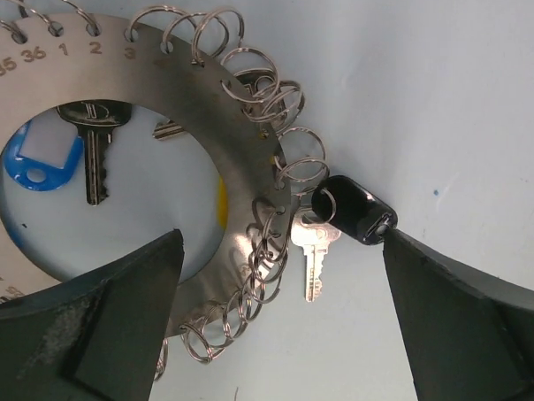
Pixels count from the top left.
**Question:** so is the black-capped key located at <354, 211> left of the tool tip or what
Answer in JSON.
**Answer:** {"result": false}

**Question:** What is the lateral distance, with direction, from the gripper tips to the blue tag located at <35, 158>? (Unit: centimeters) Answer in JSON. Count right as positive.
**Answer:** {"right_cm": -9.4}

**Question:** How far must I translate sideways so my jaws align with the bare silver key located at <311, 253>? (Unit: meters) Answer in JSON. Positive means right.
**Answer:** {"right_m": 0.014}

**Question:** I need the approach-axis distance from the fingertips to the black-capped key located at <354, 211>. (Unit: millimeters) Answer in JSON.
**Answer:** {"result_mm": 11}

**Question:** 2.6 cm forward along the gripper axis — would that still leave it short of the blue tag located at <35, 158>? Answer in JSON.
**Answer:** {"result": false}

